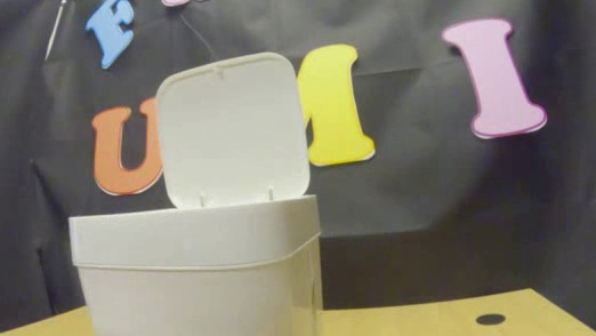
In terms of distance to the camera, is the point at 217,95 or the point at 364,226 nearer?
the point at 217,95

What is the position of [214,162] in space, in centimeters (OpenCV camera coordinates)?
(-10.3, -0.8, 44.2)

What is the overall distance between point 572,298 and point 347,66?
30.81 inches

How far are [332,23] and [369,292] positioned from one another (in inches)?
27.71

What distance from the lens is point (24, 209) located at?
961 mm

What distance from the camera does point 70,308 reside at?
0.937 meters

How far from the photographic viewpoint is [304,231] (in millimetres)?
305

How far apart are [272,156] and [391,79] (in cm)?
46.2

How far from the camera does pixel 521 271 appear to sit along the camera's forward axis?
0.641m

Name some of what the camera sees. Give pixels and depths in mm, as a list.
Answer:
- bin (211, 335): 224 mm

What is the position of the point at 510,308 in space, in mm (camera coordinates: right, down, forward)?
(414, 290, 564)

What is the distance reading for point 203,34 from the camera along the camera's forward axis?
934 mm

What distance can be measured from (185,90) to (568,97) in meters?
0.736

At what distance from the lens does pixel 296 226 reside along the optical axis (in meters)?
0.279

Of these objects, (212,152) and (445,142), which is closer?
(212,152)

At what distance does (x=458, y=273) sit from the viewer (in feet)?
2.233

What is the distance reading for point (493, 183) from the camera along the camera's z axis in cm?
66.3

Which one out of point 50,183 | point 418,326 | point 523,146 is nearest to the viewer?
point 418,326
